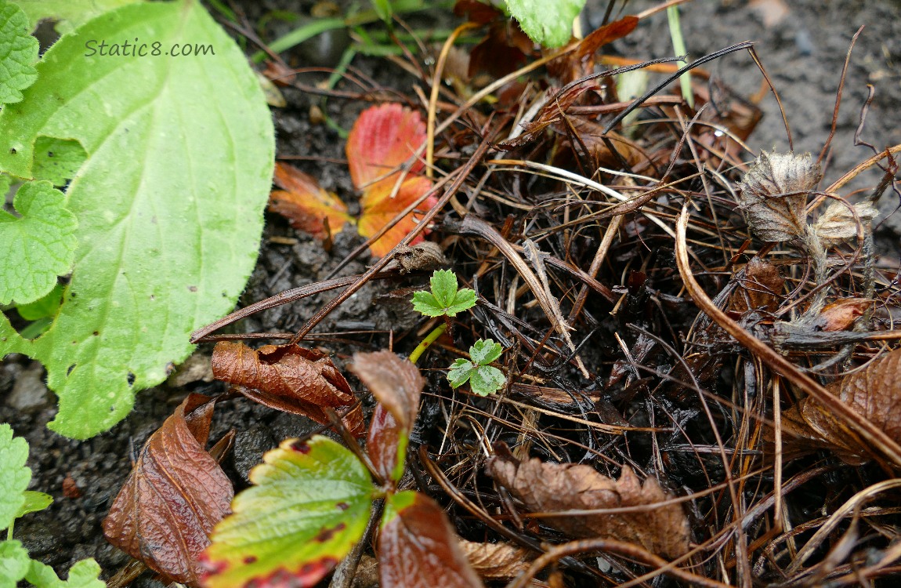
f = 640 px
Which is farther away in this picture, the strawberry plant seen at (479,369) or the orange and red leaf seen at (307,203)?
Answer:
The orange and red leaf
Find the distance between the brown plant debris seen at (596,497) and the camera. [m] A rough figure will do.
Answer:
0.14 m
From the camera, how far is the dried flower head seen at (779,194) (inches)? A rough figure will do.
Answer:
7 in
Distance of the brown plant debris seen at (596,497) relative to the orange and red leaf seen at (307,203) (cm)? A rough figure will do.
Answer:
13 cm
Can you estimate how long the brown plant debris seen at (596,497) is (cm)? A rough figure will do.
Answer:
5 cm
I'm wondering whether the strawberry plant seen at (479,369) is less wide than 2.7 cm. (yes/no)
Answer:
Yes
